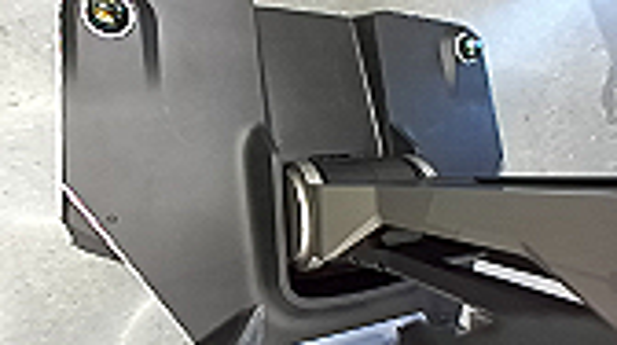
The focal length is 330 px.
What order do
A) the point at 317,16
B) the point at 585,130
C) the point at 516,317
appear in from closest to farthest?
the point at 516,317
the point at 317,16
the point at 585,130

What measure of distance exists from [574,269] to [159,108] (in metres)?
0.397

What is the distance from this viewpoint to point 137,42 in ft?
1.271

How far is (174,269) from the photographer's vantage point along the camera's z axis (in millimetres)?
366

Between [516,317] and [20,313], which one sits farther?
[20,313]

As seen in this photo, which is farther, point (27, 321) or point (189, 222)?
point (27, 321)

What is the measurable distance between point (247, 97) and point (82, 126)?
0.185m

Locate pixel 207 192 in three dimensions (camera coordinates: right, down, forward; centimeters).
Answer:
(-11.8, 2.3, 39.0)

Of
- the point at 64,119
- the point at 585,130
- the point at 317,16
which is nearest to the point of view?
the point at 64,119

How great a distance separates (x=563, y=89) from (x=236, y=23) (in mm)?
1182

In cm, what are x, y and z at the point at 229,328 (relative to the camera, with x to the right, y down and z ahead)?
(-2.4, 4.8, 10.3)

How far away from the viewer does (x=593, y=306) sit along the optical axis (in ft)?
0.500

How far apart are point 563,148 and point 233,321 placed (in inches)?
53.45

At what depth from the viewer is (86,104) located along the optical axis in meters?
0.363

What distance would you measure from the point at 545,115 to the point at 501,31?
0.318m

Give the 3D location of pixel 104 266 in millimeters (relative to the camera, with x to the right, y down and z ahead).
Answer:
(-387, 178, 633)

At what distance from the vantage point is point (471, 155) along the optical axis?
56.2 centimetres

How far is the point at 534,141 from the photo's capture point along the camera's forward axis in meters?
1.076

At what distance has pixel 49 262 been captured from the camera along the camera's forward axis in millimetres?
604

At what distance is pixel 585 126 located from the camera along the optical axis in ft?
3.836

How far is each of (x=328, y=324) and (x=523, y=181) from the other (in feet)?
0.935

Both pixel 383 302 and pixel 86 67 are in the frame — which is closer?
pixel 86 67

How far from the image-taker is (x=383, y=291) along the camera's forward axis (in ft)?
1.401
